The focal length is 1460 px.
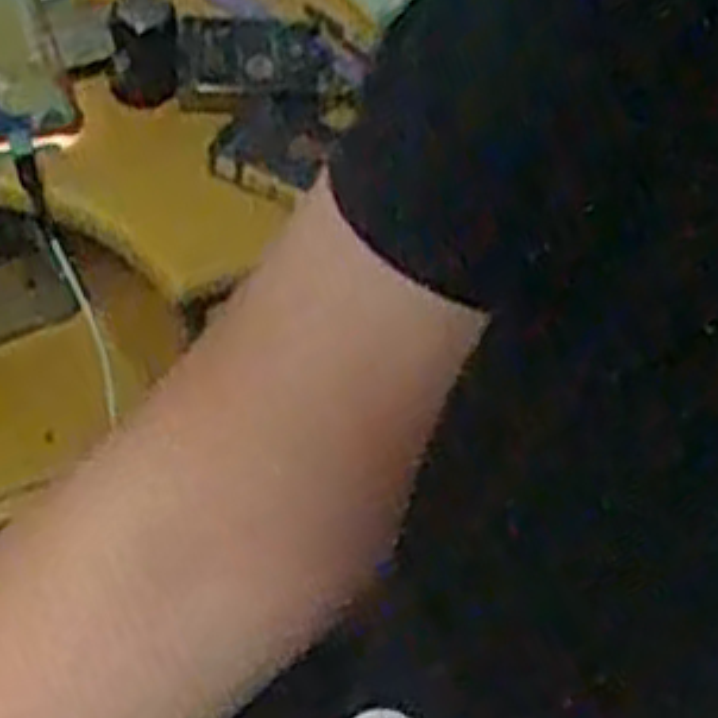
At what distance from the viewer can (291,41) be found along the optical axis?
3.082ft

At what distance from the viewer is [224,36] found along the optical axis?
0.944 metres

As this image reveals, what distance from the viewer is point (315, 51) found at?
3.094 ft

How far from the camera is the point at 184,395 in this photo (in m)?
0.379

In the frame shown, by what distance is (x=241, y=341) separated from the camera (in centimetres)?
37.6

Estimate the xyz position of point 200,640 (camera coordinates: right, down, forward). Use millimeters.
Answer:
(-41, 74, 377)

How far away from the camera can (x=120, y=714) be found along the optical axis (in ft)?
1.228

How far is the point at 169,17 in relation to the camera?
0.946m

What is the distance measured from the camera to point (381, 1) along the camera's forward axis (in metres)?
1.020

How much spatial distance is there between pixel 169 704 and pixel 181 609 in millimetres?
28

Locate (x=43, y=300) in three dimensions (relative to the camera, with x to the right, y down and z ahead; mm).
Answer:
(-218, -41, 1008)

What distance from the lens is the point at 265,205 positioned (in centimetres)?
91.1

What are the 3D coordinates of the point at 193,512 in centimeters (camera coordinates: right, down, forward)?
(-4.2, 3.9, 37.1)
